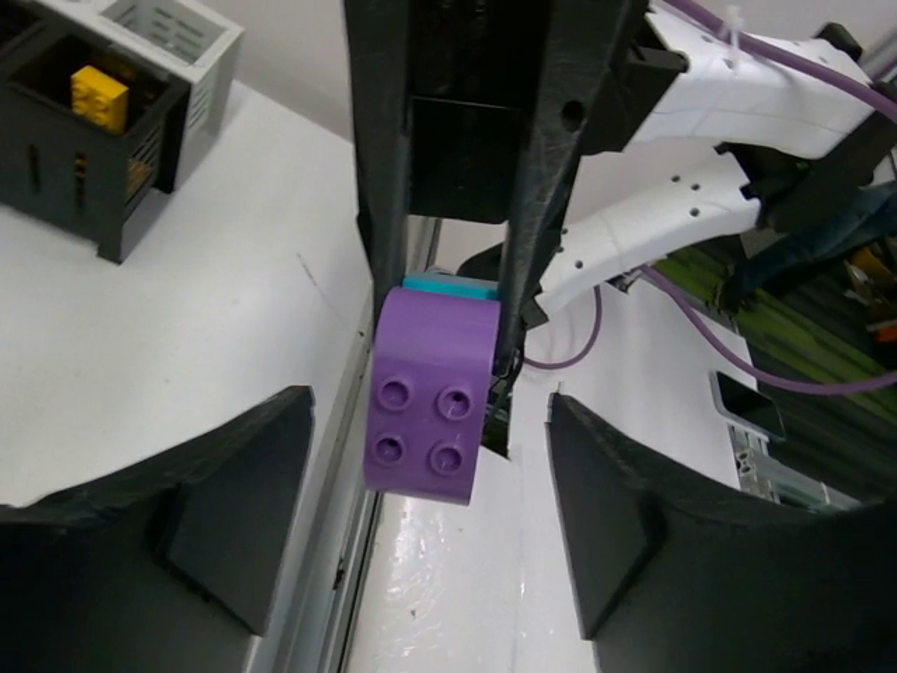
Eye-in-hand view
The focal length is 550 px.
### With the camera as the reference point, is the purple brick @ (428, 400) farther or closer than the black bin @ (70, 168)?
closer

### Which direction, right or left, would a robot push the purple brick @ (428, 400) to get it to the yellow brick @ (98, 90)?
left

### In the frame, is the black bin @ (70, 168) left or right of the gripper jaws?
left

